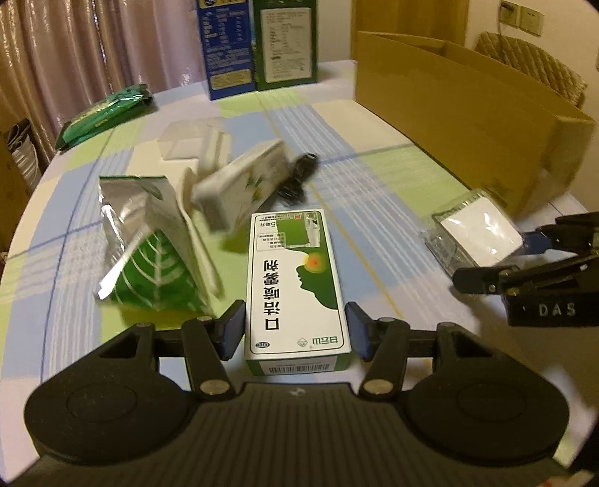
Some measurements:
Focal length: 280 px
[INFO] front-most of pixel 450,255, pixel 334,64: Pixel 450,255.
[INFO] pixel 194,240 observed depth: 221 mm.
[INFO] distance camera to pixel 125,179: 231 mm.
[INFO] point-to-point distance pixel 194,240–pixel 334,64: 638 mm.
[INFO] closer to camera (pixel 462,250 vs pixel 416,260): Pixel 462,250.
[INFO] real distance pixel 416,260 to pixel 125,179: 275 mm.
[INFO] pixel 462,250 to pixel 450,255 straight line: 15 mm.
